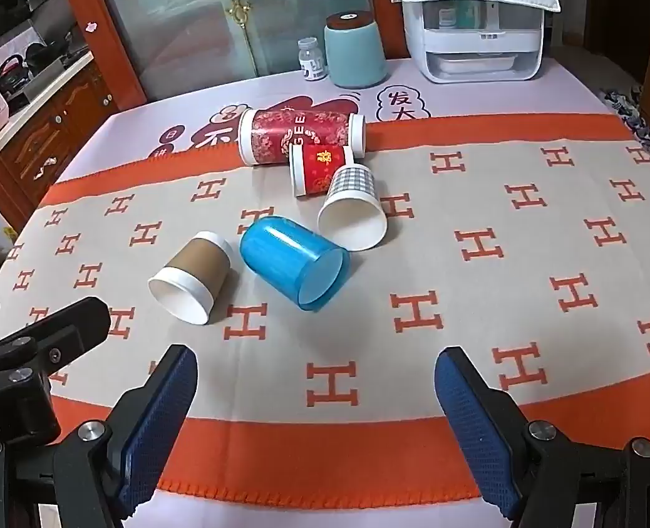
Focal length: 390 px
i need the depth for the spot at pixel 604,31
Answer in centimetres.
211.2 centimetres from the camera.
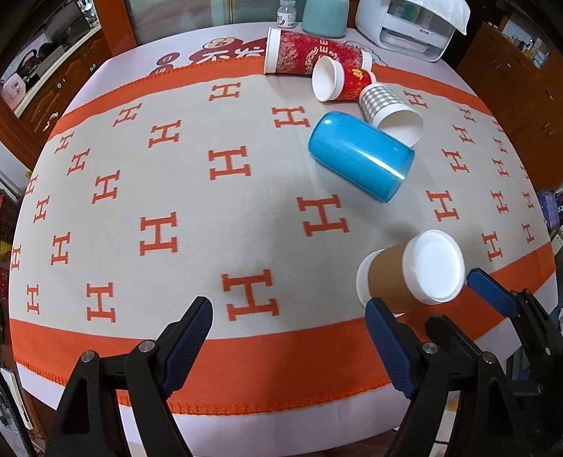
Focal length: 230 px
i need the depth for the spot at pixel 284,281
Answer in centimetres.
21.1 centimetres from the camera.
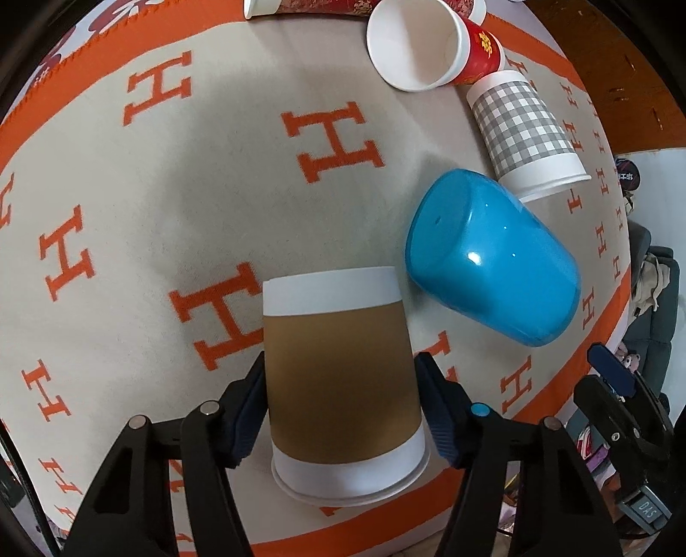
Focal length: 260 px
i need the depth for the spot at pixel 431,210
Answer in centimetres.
12.4 centimetres from the camera.
